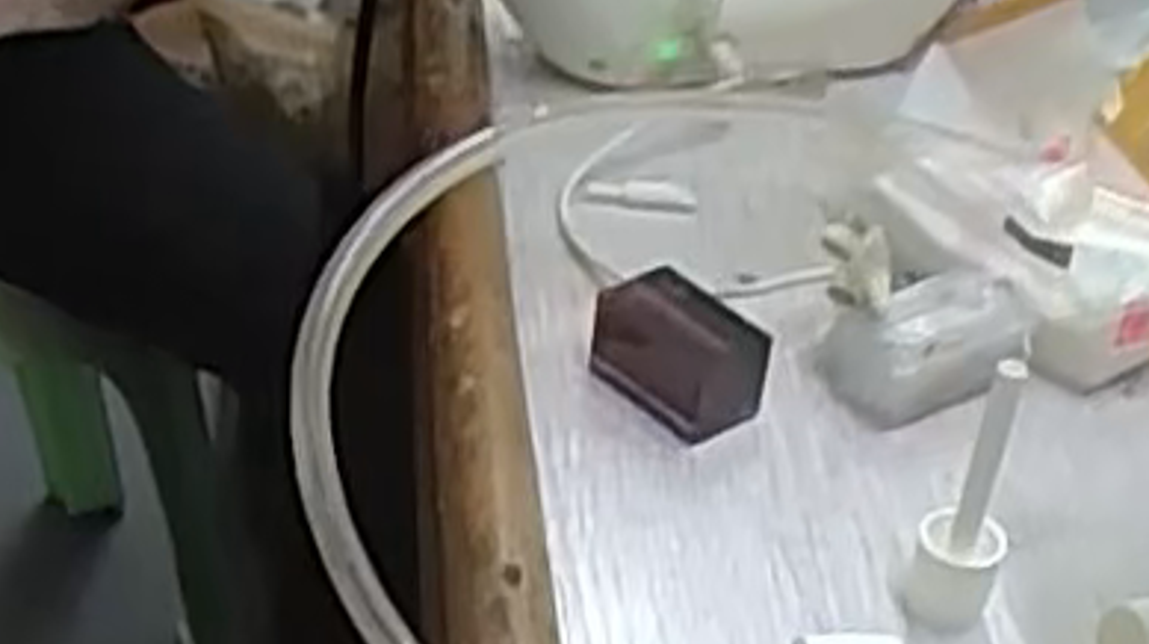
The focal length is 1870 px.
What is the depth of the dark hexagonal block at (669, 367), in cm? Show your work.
Edge pixels: (598, 293), (758, 413)
Real size ≈ 4.9 cm
Size in pixels = √((758 − 598)² + (413 − 293)²) = 200 px
Depth = focal length × real size ÷ size in pixels = 1870 × 4.9 ÷ 200 = 45.8 cm
